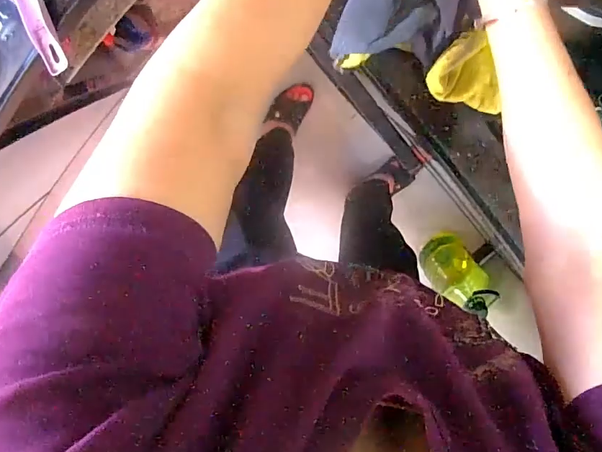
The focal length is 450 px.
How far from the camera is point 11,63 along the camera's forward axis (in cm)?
38.6

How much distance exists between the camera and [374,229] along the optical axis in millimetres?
1088

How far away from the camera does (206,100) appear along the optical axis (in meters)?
0.209

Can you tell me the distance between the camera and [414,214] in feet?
4.837
